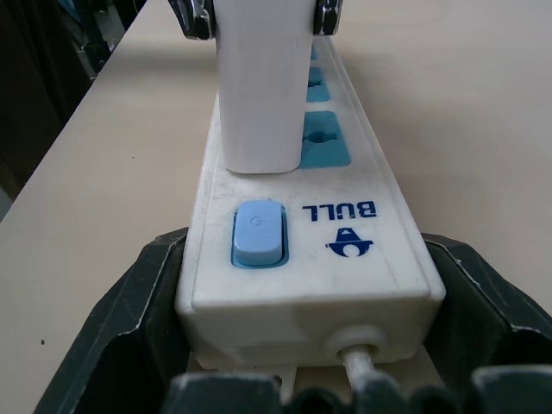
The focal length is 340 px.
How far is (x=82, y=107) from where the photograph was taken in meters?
0.201

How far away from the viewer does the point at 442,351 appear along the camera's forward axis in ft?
0.234

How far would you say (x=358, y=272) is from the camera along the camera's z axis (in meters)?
0.069

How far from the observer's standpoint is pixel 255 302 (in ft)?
0.217

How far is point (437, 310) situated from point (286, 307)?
0.031 metres

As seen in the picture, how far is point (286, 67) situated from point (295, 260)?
43mm

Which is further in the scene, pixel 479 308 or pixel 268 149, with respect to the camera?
pixel 268 149

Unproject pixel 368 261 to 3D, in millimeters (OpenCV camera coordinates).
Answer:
(20, 11, 71)

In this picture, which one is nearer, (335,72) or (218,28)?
(218,28)

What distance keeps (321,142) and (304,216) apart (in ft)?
0.121

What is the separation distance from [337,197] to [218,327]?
0.137 feet

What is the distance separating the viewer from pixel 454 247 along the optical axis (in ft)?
0.242

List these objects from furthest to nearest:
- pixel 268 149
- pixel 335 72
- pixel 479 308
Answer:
pixel 335 72, pixel 268 149, pixel 479 308

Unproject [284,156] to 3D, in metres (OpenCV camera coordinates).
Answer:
(0.003, -0.013, 0.090)

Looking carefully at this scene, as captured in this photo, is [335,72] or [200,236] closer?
[200,236]

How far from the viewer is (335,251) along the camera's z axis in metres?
0.074

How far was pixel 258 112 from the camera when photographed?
83 millimetres

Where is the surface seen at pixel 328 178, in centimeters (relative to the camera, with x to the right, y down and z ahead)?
(1.5, -0.8, 9.1)

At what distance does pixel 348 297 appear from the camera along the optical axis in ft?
0.216

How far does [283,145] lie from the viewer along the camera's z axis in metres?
0.089

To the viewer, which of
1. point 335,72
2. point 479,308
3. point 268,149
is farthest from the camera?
point 335,72

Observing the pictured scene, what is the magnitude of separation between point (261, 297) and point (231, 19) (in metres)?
0.056
